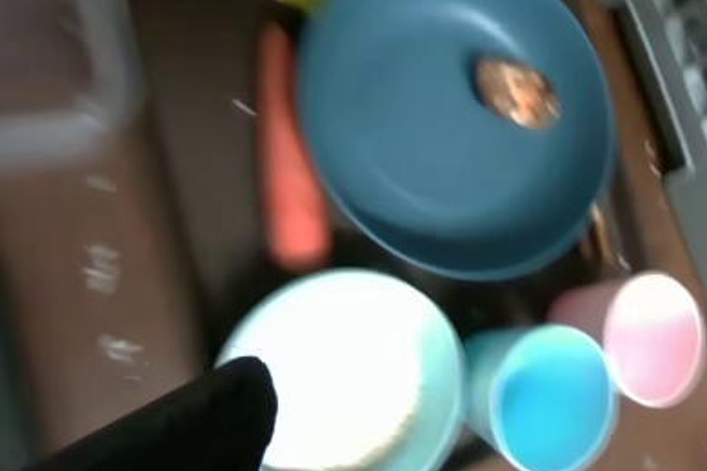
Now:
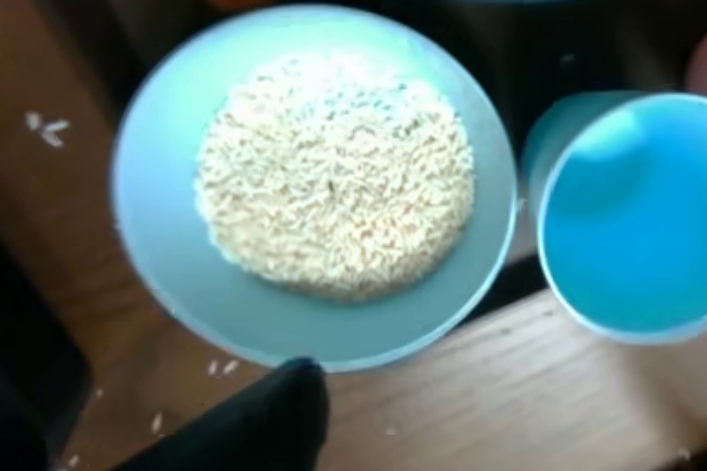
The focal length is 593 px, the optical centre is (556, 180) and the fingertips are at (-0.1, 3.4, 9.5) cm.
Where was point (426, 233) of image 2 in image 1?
[392, 431]
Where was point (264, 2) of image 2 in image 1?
[320, 268]
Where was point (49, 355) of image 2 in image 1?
out of view
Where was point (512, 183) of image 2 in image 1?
[457, 389]
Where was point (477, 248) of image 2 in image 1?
[424, 437]
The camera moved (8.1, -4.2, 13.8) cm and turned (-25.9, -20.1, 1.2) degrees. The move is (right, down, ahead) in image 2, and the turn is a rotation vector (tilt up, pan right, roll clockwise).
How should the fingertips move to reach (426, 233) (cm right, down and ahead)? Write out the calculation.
In image 1: (392, 431)
Lens distortion: small
Corrected for the turn = (392, 431) rotated by (25.9, 20.1, -1.2) degrees = (614, 145)
Parallax in x = 614 - 426 = 188 px
Pixels from centre = 614 - 556 = 58 px
Depth = (focal length * move right - pixels from centre * move ahead) / parallax = (593 * 8.1 - 58 * 13.8) / 188 = (4803.3 - 800.4) / 188 = 4002.9 / 188 = 21.3 cm
Right of the camera = (x - centre x) * depth / focal length = (426 - 556) * 21.3 / 593 = -4.7 cm
Down from the camera = (y - centre y) * depth / focal length = (233 - 180) * 21.3 / 593 = 1.9 cm
Offset = (right, down, depth) - fingertips = (-4.7, 1.9, 21.3) - (-0.1, 3.4, 9.5) = (-4.6, -1.5, 11.8) cm
Would the fingertips close on that exact spot? no
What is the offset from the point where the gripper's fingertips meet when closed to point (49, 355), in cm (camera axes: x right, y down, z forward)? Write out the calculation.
In image 1: out of view, so can't triangulate
Depth ≈ 21.0 cm
Right of the camera ≈ -18.2 cm
Down from the camera ≈ 6.3 cm
Offset = (right, down, depth) - fingertips = (-18.2, 6.3, 21.0) - (-0.1, 3.4, 9.5) = (-18.1, 2.9, 11.5) cm
Would the fingertips close on that exact spot? no
